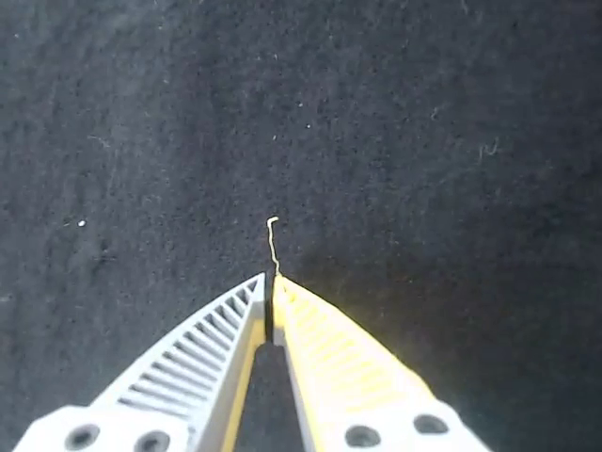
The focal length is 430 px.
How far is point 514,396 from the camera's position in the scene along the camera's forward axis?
0.395 ft

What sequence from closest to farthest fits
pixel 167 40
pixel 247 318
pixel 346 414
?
pixel 346 414
pixel 247 318
pixel 167 40

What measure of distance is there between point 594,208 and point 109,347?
6.18 inches

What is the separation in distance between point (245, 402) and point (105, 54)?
131 millimetres

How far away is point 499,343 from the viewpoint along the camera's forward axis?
122 mm

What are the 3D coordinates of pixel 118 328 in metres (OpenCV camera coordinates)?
(-0.059, 0.037, 0.148)

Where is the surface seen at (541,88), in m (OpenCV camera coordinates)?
(0.072, -0.038, 0.124)

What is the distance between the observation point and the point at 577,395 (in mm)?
117

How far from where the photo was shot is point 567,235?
4.72 inches

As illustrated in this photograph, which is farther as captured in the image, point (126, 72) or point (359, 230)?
point (126, 72)

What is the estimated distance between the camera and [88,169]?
0.15 meters

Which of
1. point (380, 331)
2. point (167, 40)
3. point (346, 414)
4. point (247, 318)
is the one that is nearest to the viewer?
point (346, 414)

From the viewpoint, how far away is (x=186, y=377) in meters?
0.09

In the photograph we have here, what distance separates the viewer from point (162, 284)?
146 millimetres

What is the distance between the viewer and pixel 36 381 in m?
0.15

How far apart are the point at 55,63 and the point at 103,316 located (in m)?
0.10

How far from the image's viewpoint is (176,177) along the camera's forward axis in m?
0.15

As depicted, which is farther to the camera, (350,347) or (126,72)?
(126,72)

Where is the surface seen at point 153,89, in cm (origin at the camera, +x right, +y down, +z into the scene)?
(-4.8, -4.6, 15.1)

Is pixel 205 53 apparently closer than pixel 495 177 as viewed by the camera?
No

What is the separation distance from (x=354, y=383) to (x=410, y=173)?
6.9 cm

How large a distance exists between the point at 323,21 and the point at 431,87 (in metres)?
0.04

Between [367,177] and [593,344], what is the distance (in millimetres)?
77
